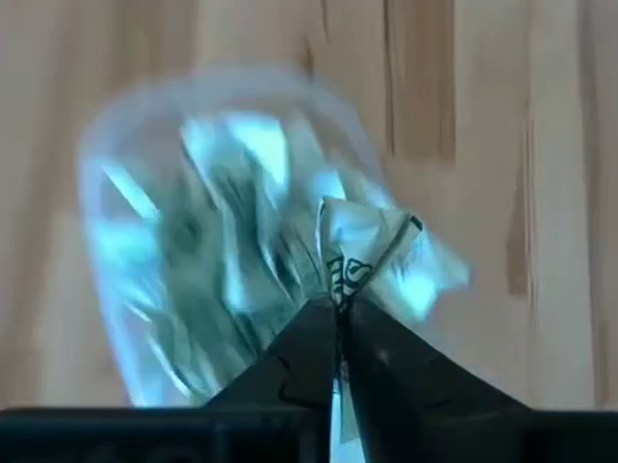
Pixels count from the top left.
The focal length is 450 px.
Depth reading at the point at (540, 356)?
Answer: 0.234 m
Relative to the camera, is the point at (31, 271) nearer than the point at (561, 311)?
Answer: yes
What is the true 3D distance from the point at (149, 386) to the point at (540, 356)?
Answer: 0.194 m
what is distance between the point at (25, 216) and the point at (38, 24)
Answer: 0.079 m
